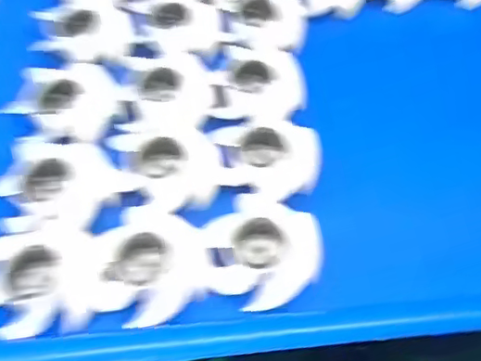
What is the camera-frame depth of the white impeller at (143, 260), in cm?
21.4
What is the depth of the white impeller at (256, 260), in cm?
21.7
